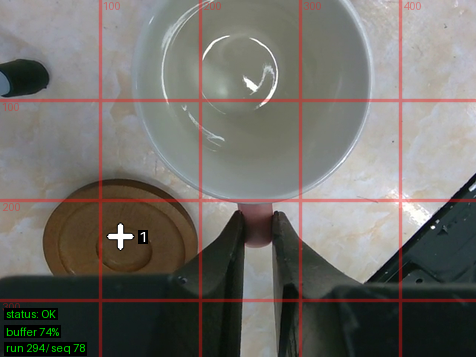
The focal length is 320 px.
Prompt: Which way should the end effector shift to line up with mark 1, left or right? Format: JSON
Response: {"answer": "left"}

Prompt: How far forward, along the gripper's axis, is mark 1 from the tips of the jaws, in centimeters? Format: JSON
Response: {"answer_cm": 3.8}

